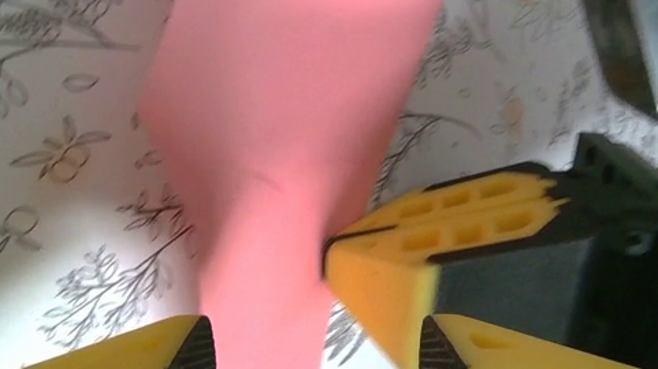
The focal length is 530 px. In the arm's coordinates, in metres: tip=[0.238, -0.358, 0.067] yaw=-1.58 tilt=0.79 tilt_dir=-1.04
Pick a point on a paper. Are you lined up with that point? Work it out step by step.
Paper: pixel (289, 89)
Where the gripper would land if lowered straight down: (183, 273)
Error right in the picture ≈ 0.030 m
Error up in the picture ≈ 0.045 m
Picture right, in the arm's axes = (cos(yaw), sin(yaw)) = (cos(-1.58), sin(-1.58)) = (-0.009, -1.000)
Picture up, in the arm's axes = (-sin(yaw), cos(yaw)) = (1.000, -0.009)
Move = error right × picture right + error up × picture up = 0.030 × (-0.009, -1.000) + 0.045 × (1.000, -0.009) = (0.045, -0.030) m
New position = tip + move = (0.238, -0.358) + (0.045, -0.030) = (0.283, -0.388) m
Distance to move = √(0.045² + (-0.030)²) = 0.054 m
Lined up (within 0.02 m)? 0.054 ≥ 0.02, so no
